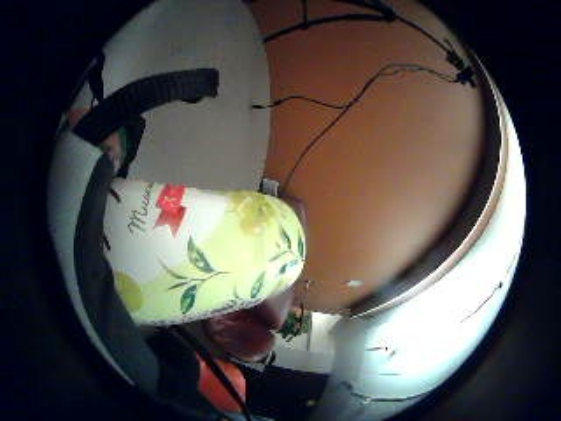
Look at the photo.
Of the spot at pixel (188, 174) and the spot at pixel (230, 107), the more remote from the camera is the spot at pixel (230, 107).
As for the spot at pixel (220, 109) and the spot at pixel (230, 149), the farther away is the spot at pixel (230, 149).
The depth of the spot at pixel (205, 153) minus the depth of the spot at pixel (207, 114) comes out to 3.7 centimeters.
The camera sees the spot at pixel (253, 93) at a depth of 34.0 centimeters.
